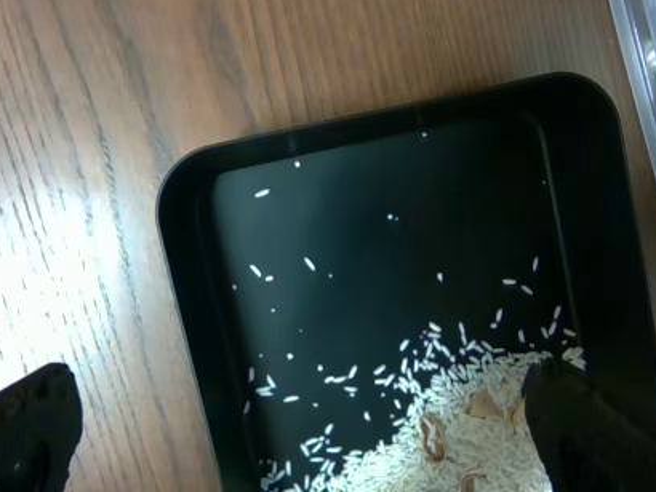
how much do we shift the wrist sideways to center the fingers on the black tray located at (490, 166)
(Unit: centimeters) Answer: 9.0 cm to the right
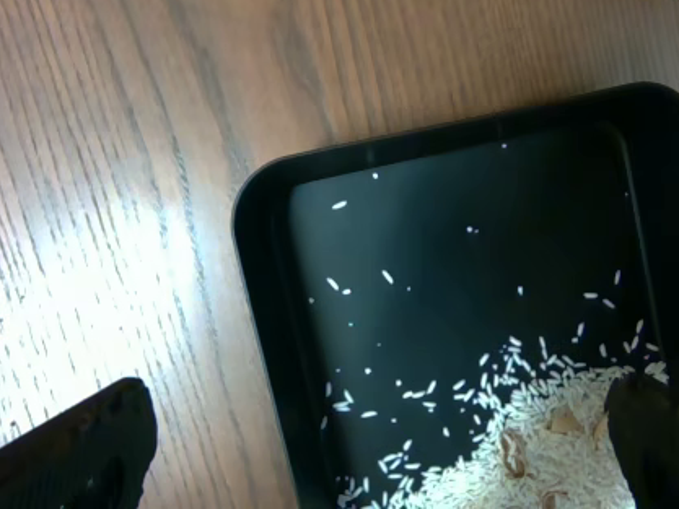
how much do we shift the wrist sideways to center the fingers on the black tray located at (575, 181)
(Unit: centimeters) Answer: 9.2 cm to the right
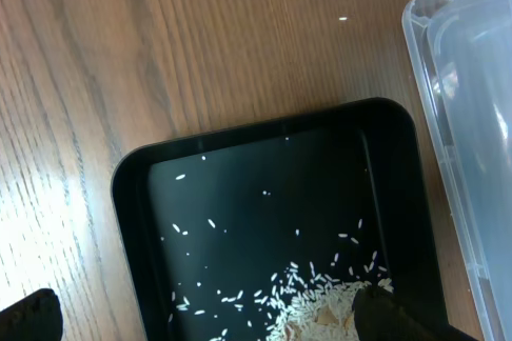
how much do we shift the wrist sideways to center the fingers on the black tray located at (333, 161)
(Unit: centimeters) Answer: 9.1 cm to the right
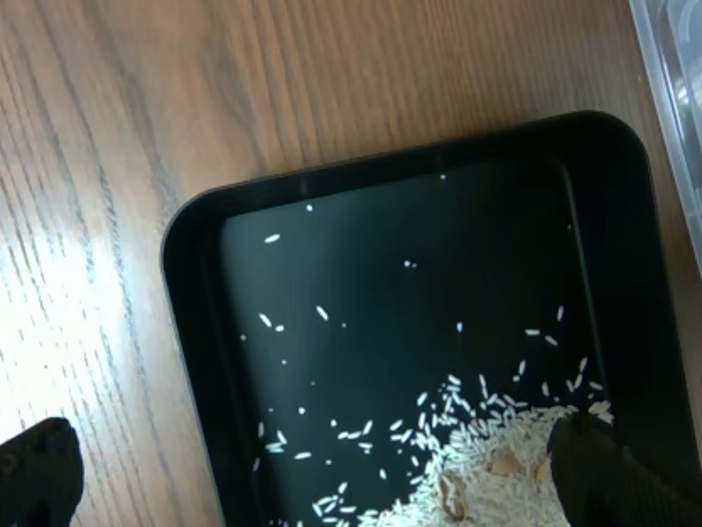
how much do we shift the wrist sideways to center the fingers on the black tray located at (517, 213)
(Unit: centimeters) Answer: 9.1 cm to the right
